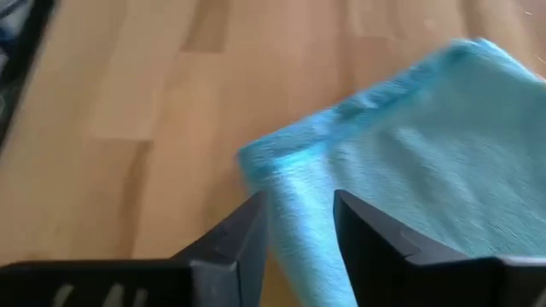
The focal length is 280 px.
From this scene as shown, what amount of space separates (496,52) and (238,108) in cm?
19.0

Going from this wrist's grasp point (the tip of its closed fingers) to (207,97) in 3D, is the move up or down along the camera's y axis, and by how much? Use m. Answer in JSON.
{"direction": "up", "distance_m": 0.057}

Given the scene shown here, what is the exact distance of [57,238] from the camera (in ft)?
0.509

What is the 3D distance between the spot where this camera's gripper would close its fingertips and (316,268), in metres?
0.059

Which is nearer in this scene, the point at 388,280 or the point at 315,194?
the point at 388,280

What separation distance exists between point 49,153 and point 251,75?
0.139 m

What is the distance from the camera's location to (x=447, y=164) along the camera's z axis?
17.4 centimetres

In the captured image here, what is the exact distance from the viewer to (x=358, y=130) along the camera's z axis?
18.1 cm

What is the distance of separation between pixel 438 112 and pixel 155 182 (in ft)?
0.625

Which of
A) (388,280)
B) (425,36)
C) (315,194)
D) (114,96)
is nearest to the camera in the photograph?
(388,280)

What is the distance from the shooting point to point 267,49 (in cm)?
20.3

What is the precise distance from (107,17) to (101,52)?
0.034 m

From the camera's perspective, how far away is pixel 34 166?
0.555ft

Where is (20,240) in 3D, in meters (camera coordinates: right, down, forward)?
(-0.144, 0.049, 0.154)

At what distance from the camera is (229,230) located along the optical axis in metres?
0.071

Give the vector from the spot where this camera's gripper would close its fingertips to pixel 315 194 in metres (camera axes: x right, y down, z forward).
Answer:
(0.013, 0.005, 0.056)

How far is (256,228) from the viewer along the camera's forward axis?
7.6cm

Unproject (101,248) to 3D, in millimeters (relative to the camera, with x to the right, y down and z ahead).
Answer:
(-98, 53, 154)

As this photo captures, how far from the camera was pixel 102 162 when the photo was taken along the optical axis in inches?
6.73

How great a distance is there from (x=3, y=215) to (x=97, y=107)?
8.1 cm

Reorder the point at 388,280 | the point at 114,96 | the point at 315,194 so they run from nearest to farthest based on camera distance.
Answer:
the point at 388,280
the point at 315,194
the point at 114,96

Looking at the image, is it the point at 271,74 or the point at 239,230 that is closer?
the point at 239,230

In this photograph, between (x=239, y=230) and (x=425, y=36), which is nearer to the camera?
(x=239, y=230)

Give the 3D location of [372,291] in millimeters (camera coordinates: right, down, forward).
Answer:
(26, 37, 74)

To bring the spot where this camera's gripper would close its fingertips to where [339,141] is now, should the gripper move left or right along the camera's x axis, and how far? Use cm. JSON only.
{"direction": "right", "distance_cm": 3.1}

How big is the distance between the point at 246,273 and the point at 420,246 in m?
0.041

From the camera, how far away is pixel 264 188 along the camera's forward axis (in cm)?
16.4
